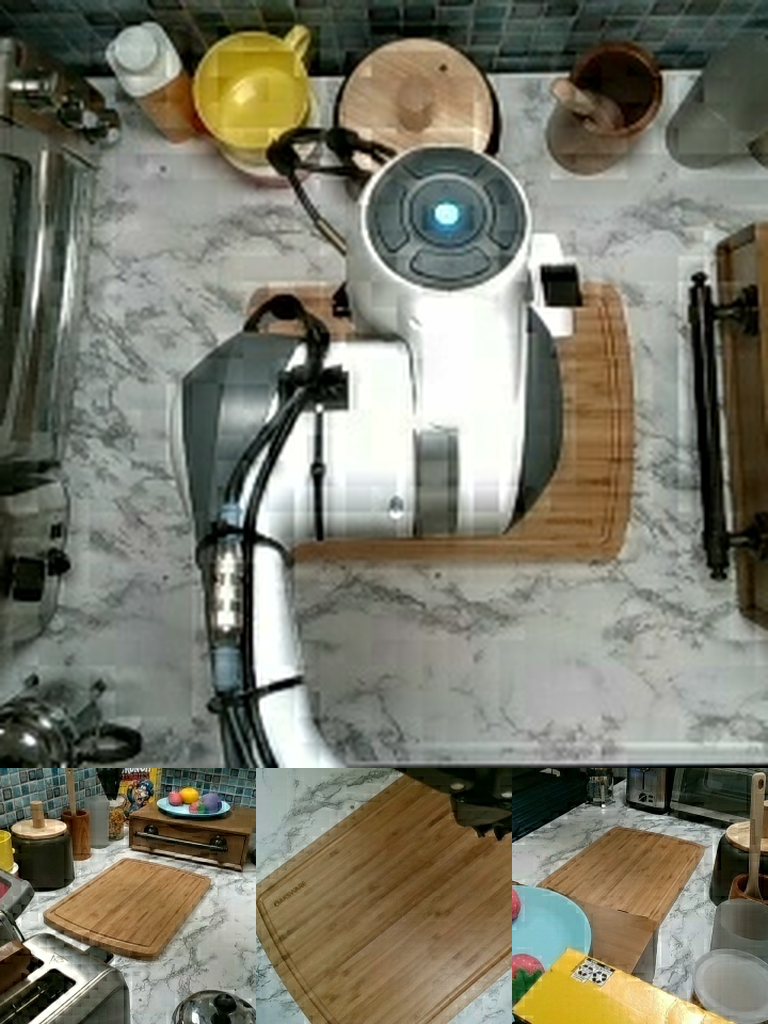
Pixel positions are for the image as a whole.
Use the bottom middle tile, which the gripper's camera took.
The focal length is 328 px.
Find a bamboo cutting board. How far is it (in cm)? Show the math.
Pixel: (415, 923)
Opposite edges: (357, 810), (489, 986)
Size in the image = √((489 - 357)² + (986 - 810)²) = 220 px
Actual size ≈ 29.5 cm
Distance from the camera = focal length · actual size / size in the image = 328 · 29.5 / 220 = 44.0 cm
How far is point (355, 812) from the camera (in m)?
0.463
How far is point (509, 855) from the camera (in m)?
0.438
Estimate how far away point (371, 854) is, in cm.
44.7
